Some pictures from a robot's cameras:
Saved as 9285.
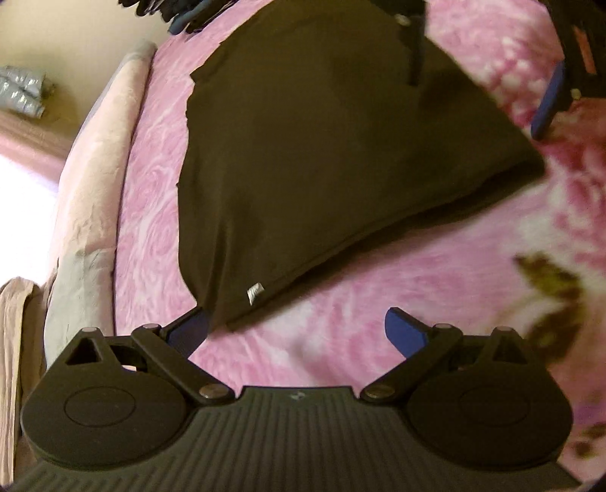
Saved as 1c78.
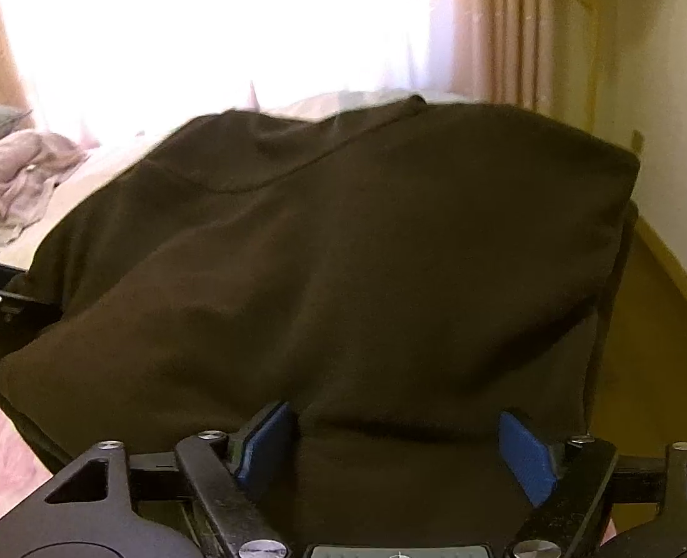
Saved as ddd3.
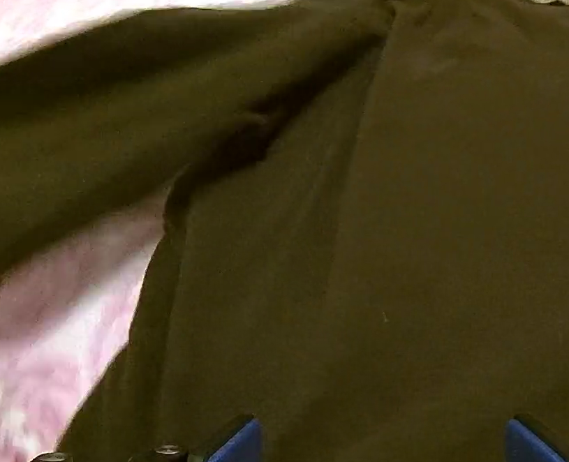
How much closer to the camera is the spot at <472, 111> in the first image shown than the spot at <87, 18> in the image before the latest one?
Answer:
157.6 centimetres
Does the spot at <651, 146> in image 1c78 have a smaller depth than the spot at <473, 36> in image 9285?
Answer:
no
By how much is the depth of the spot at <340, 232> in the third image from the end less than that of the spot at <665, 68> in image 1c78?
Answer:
150.5 centimetres
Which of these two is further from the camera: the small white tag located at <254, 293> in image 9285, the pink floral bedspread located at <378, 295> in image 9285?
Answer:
the small white tag
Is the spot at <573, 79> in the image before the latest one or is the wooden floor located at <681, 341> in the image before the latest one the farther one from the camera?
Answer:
the spot at <573, 79> in the image before the latest one
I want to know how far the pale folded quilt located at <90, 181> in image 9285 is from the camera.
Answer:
49.6 centimetres
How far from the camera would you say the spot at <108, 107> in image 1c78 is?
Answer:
198.6 centimetres
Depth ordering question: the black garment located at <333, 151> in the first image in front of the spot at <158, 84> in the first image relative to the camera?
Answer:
yes
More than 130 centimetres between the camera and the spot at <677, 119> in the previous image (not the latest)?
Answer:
yes
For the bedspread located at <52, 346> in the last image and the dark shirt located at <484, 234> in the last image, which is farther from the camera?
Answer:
the bedspread
